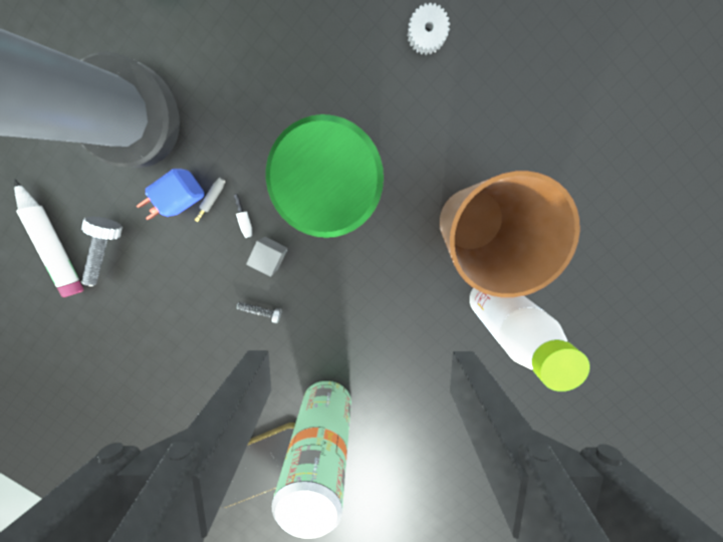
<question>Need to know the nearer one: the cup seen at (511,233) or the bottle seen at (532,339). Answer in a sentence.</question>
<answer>Between the cup seen at (511,233) and the bottle seen at (532,339), the one that comes first in depth is the bottle.</answer>
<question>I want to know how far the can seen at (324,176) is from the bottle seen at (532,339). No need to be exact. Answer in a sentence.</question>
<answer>distance from the can seen at (324,176) to the bottle seen at (532,339) is roughly 18cm</answer>
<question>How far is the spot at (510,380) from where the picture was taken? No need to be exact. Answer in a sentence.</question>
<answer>The spot at (510,380) appears at a camera distance of 36cm.</answer>
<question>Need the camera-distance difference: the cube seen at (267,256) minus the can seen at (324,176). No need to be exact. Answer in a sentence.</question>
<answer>From the viewpoint, the cube seen at (267,256) is farther than the can seen at (324,176) by approximately 10cm.</answer>
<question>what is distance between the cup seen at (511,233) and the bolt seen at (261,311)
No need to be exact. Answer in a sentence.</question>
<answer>A straight line from the cup seen at (511,233) to the bolt seen at (261,311) would be 25cm long.</answer>
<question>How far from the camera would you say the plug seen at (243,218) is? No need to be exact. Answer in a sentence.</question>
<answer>The plug seen at (243,218) lies at roughly 31cm from the camera.</answer>
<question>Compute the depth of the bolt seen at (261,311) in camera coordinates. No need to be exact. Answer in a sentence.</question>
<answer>From the viewpoint of this photo, the bolt seen at (261,311) is 34cm away.</answer>
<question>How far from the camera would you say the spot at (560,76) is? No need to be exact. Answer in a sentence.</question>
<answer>Along the camera's viewing axis, the spot at (560,76) is 28cm out.</answer>
